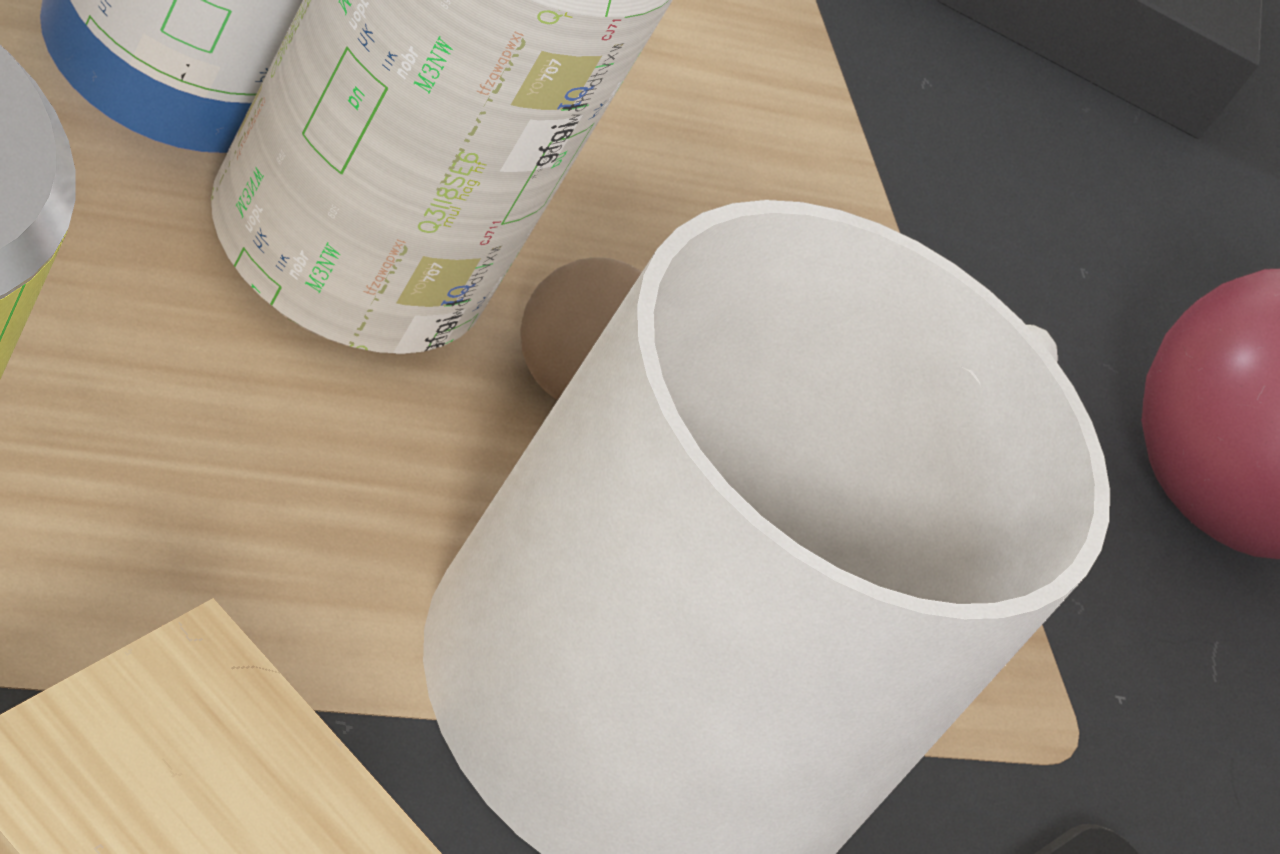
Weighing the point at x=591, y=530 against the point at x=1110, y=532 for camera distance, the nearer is the point at x=591, y=530.
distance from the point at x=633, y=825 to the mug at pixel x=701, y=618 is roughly 5.2 cm
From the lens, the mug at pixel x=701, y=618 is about 47.7 cm away.
